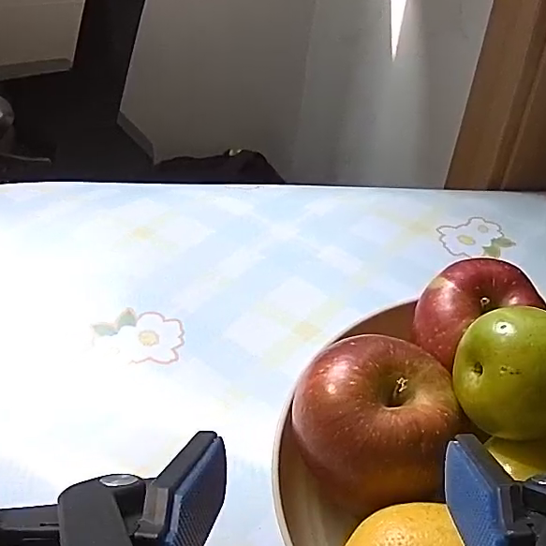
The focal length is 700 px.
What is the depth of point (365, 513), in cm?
23.5
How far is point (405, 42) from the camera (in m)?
0.64
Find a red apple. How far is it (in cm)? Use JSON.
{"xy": [378, 420], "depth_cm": 22.8}
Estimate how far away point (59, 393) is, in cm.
28.7
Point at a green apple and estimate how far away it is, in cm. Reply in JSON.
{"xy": [519, 365], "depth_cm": 21.9}
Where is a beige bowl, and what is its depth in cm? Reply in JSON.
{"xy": [316, 530], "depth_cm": 24.0}
